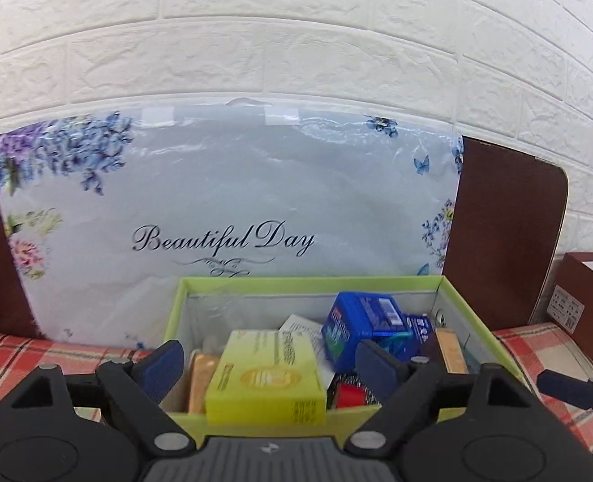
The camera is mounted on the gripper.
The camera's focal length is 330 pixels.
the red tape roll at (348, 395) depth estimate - 24.5 centimetres.
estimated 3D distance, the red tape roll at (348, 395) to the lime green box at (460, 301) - 15.1 centimetres.
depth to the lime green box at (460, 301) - 30.4 centimetres.
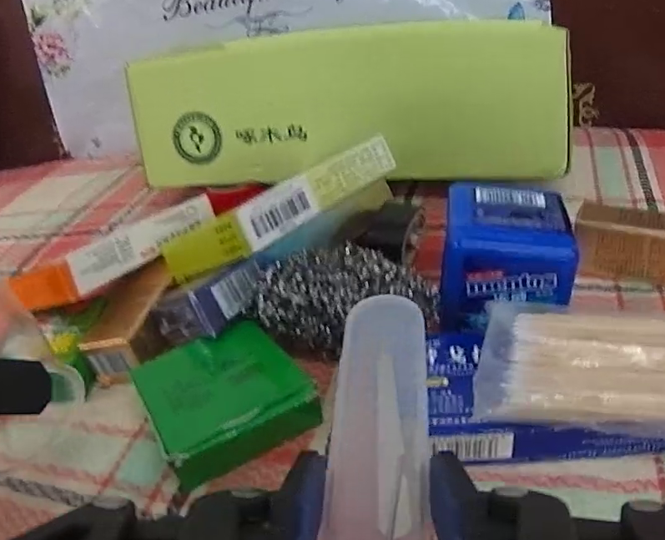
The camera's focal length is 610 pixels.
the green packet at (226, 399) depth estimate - 22.6 centimetres.
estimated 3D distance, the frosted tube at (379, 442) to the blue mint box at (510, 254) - 12.5 centimetres.
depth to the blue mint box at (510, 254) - 23.5 centimetres.
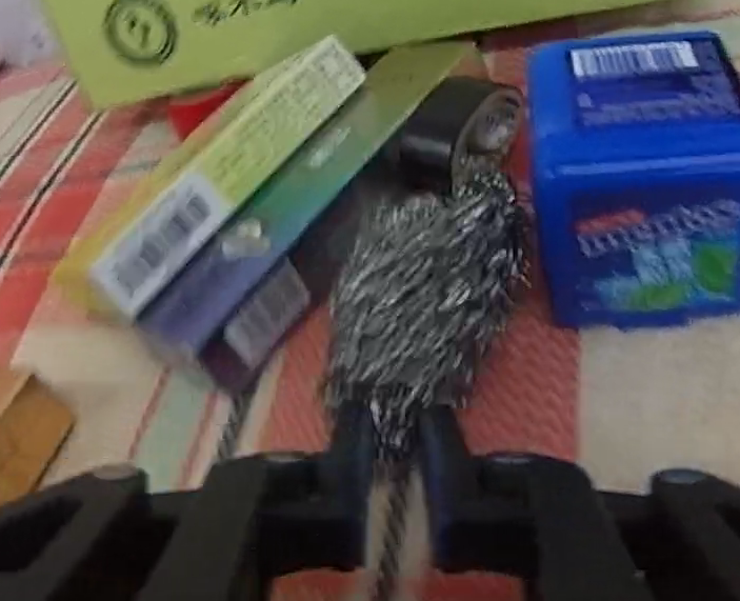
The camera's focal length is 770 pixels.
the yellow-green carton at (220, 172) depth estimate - 23.8 centimetres.
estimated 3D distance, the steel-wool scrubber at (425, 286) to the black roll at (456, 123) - 8.9 centimetres.
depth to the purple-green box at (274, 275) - 21.9 centimetres.
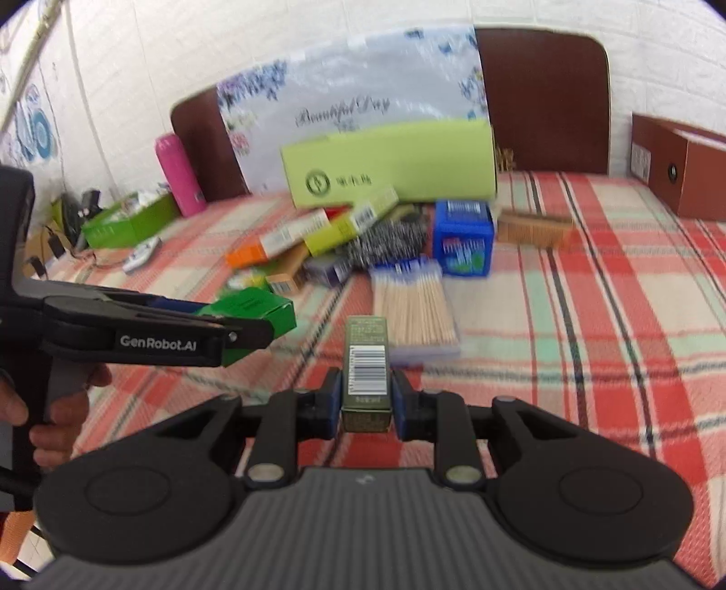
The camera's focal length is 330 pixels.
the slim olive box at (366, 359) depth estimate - 13.8 centimetres.
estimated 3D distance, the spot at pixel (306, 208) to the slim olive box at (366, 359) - 41.0 centimetres.
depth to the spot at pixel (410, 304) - 25.0 centimetres.
